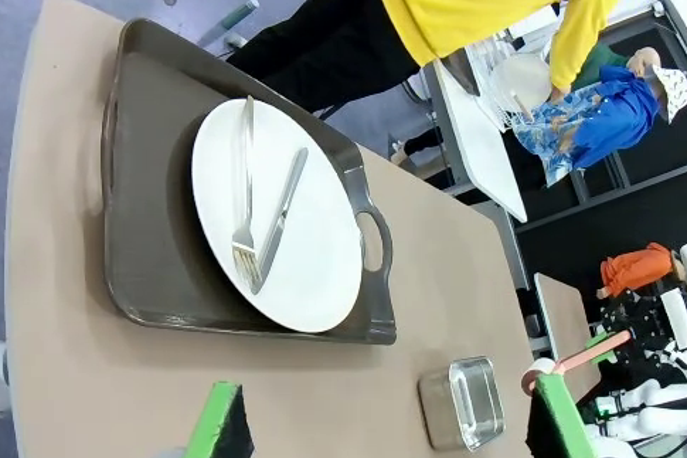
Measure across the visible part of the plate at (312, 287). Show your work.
Actual span ≈ 25.1 cm
Edge pixels: (224, 102), (327, 329)
Apparent span = √((327 - 224)² + (329 - 102)²) = 249 px
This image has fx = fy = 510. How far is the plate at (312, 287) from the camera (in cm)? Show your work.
Distance from the camera = focal length × actual span / apparent span = 510 × 25.1 / 249 = 51.4 cm
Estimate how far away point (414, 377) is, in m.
0.685
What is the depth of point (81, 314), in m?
0.313
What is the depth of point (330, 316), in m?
0.527
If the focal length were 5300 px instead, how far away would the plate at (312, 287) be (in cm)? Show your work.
Distance from the camera = focal length × actual span / apparent span = 5300 × 25.1 / 249 = 534.3 cm
